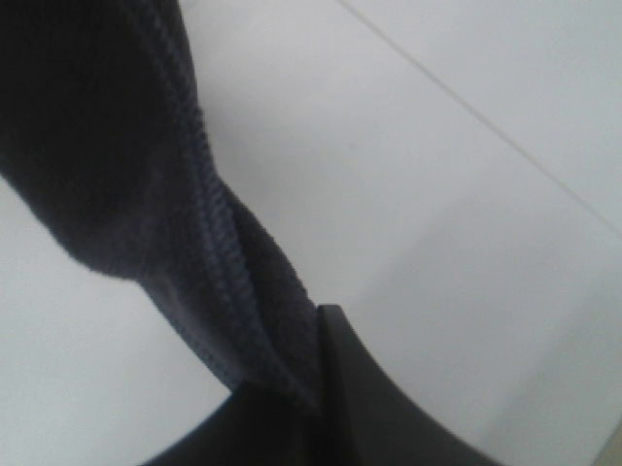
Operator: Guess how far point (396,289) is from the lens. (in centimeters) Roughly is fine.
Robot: 46 centimeters
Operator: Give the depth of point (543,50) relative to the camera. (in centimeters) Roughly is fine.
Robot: 57 centimeters
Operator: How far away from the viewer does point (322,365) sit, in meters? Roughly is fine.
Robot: 0.10 meters
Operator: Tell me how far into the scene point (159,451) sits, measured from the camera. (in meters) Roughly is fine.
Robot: 0.40 meters
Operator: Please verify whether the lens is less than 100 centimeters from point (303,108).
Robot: yep
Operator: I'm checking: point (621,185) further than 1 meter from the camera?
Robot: nope
